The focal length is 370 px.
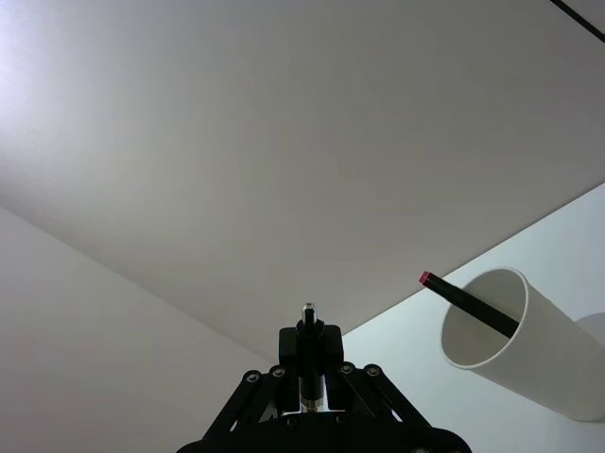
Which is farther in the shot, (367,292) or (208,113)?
(367,292)

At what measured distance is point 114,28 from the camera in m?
0.460

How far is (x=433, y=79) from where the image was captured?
1.261ft

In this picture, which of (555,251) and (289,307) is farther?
(289,307)

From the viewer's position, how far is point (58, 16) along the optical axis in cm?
47.4

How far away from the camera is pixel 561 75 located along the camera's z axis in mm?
346

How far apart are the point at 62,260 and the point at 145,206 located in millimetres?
322

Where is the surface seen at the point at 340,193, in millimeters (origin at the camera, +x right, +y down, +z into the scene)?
(51, -46, 522)

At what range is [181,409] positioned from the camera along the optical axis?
0.807m

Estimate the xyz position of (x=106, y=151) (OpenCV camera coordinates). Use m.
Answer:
(-0.335, -0.127, 0.624)

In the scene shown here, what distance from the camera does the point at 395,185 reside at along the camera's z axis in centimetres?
48.4

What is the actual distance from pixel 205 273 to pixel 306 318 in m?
0.635

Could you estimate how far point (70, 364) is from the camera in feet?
2.454

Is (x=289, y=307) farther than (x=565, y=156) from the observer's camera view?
Yes

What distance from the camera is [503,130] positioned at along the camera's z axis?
0.395 m

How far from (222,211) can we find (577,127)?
0.492 meters

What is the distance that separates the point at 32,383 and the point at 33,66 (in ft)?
1.918
